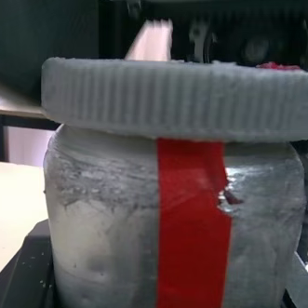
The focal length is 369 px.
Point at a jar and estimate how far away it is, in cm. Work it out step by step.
Position in the image: (177, 297)
Opposite edges: (51, 242), (297, 242)
Size in the image = 297 - 51 = 246 px
Actual size ≈ 4.2 cm
Distance from the camera = focal length · actual size / size in the image = 369 · 4.2 / 246 = 6.3 cm
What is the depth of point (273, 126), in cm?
5.6
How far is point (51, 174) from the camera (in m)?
0.063
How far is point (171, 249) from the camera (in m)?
0.056
